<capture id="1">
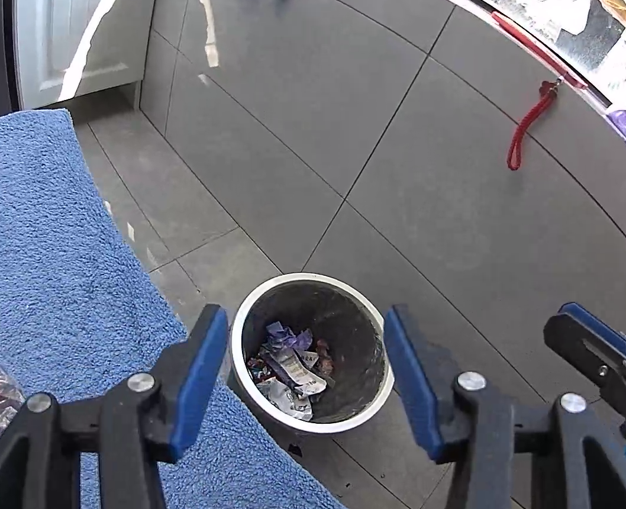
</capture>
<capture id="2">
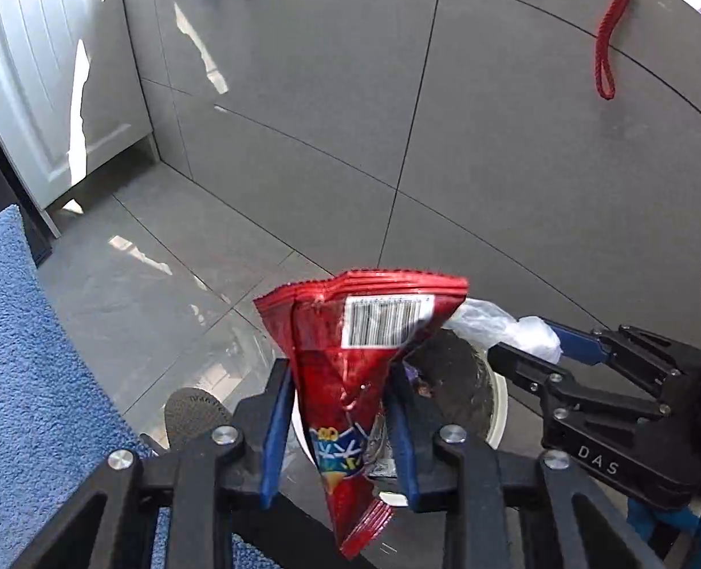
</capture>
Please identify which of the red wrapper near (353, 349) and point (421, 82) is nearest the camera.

the red wrapper near (353, 349)

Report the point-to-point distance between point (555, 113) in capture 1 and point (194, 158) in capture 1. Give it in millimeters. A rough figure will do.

approximately 870 mm

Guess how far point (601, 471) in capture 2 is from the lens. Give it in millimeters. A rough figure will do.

approximately 99 mm

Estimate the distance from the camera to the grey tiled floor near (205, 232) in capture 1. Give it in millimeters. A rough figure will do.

approximately 879 mm

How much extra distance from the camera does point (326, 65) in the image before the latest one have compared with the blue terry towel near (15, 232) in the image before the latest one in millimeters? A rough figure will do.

approximately 318 mm

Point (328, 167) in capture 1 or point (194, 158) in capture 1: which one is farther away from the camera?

point (194, 158) in capture 1

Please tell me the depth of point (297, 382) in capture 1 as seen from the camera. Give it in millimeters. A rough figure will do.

approximately 598 mm

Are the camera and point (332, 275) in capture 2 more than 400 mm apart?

yes

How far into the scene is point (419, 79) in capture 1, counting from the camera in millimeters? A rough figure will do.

approximately 451 mm

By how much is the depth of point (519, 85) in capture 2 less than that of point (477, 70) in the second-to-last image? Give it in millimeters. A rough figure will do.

116 mm

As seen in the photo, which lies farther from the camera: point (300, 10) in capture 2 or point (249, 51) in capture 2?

point (249, 51) in capture 2

